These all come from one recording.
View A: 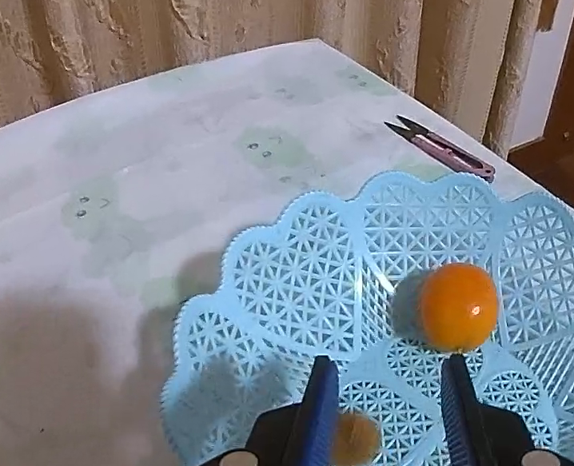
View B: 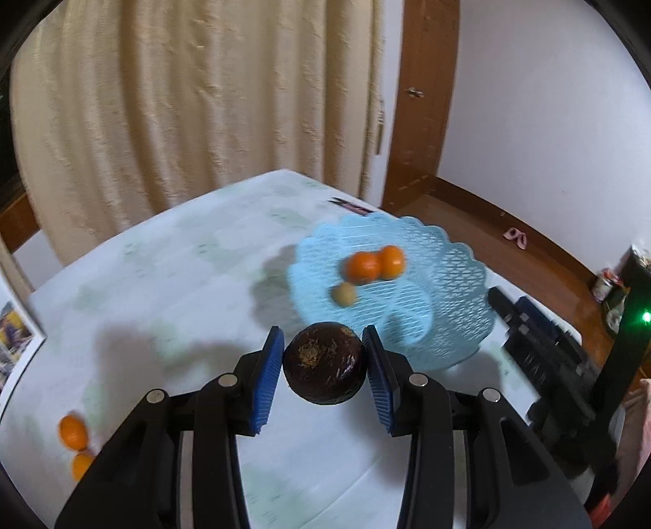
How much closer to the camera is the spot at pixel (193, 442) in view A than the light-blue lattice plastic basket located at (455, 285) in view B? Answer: 11.7 cm.
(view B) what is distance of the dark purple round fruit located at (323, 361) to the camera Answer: 10.2 cm.
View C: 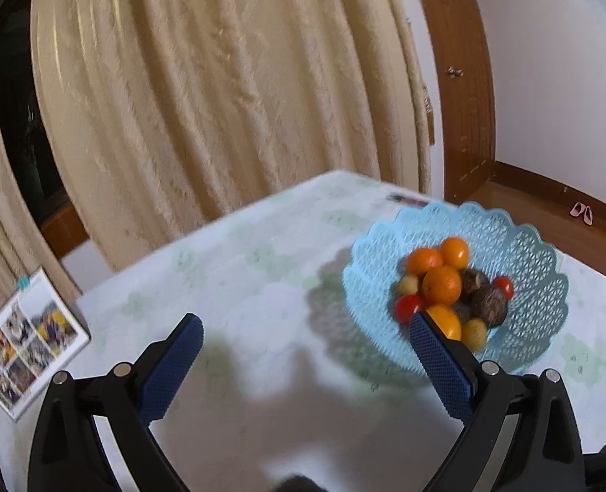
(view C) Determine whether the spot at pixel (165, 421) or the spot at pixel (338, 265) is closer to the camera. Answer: The spot at pixel (165, 421).
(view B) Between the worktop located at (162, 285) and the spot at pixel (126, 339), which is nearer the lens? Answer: The spot at pixel (126, 339).
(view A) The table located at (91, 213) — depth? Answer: 32.2 cm.
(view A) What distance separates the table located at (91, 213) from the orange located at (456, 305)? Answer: 24.5 cm.
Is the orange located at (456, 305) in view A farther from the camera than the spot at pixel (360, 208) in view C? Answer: No.
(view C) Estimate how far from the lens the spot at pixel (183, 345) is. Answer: 8.9 cm.
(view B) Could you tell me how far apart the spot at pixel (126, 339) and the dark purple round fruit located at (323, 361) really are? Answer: 26.3 cm.
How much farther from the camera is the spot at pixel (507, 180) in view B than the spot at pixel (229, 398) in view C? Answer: 151.9 cm.
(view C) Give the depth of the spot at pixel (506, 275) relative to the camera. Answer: 21.0 cm.
